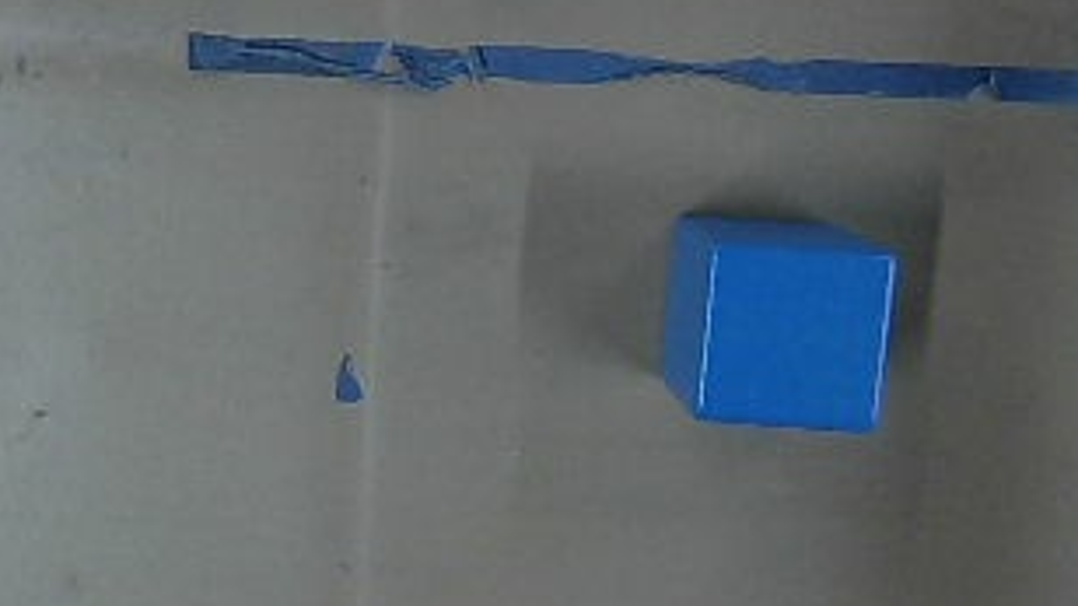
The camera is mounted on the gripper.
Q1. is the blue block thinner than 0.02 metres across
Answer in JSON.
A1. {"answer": false}

